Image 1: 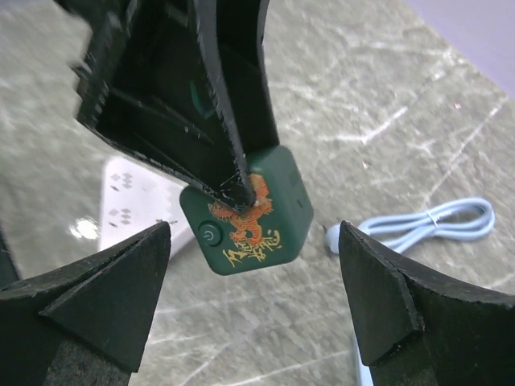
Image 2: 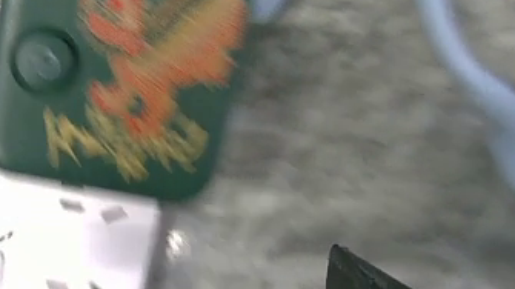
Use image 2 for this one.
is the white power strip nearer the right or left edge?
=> Left.
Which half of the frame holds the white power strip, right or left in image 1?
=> Left.
